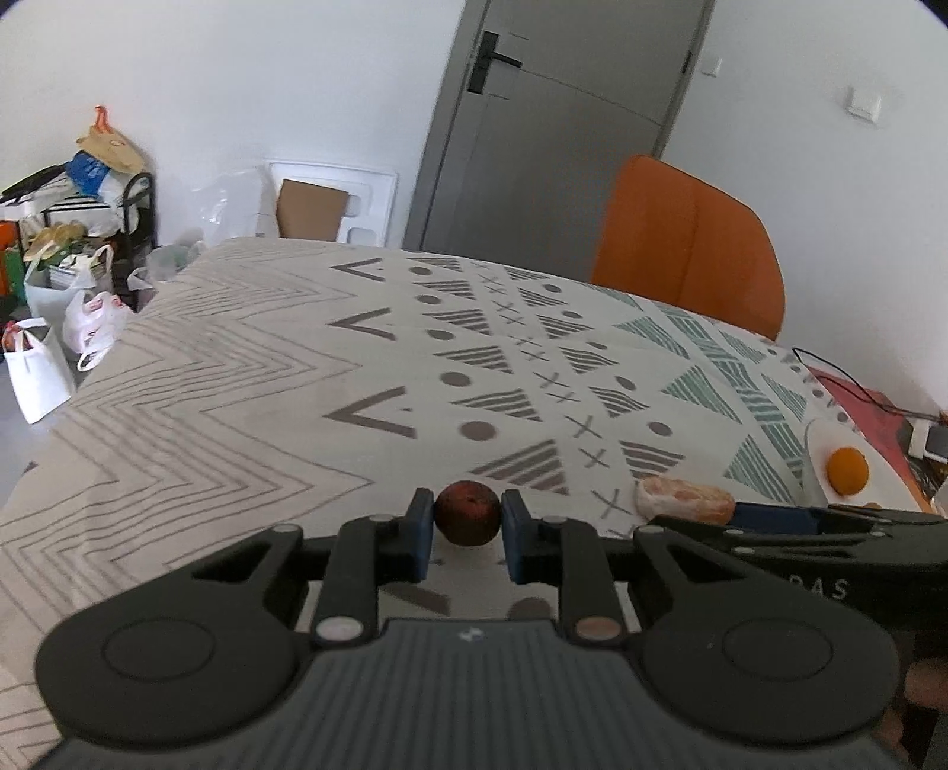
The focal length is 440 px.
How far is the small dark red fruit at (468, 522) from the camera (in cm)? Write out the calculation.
Physical size: about 2.2 cm
Edges: (468, 480), (468, 546)
Size in the image = 546 - 480 = 66 px
Distance = focal length * physical size / size in the image = 440 * 2.2 / 66 = 14.7 cm
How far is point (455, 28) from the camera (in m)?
1.069
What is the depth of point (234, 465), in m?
0.169
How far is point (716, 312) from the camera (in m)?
0.750
